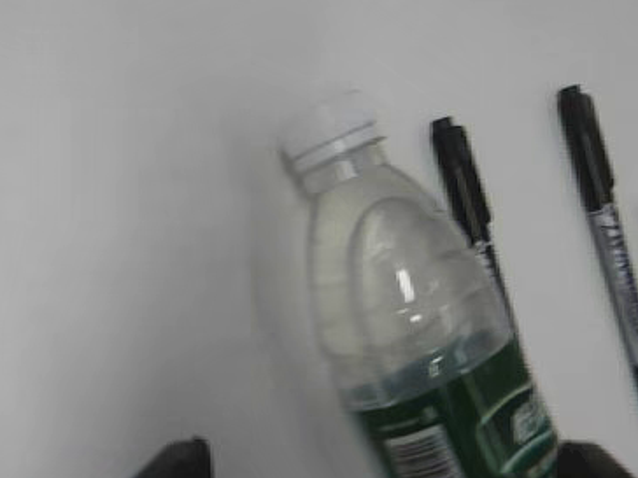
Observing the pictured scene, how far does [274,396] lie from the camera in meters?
0.299

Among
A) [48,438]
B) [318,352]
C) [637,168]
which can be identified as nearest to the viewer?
[48,438]

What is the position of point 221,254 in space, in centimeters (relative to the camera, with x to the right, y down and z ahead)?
(-3.3, 0.5, 29.8)

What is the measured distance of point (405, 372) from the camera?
0.265 meters

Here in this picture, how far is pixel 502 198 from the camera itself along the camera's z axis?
12.76 inches

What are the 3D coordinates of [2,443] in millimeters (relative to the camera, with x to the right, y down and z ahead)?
(-100, 65, 277)

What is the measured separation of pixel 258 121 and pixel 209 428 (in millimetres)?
107

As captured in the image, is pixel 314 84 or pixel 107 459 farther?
pixel 314 84

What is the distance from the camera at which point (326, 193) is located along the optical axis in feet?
0.918

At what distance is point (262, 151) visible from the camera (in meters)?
0.303

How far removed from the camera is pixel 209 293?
29.6cm

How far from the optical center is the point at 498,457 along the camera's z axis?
0.258 meters

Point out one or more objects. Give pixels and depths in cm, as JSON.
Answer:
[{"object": "bottle", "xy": [416, 358], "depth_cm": 26.4}]

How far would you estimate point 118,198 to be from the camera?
0.291 metres

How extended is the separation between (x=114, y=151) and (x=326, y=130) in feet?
0.238

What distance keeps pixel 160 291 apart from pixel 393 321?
0.263 ft

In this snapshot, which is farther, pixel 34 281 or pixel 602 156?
pixel 602 156

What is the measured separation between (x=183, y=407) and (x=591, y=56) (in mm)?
204
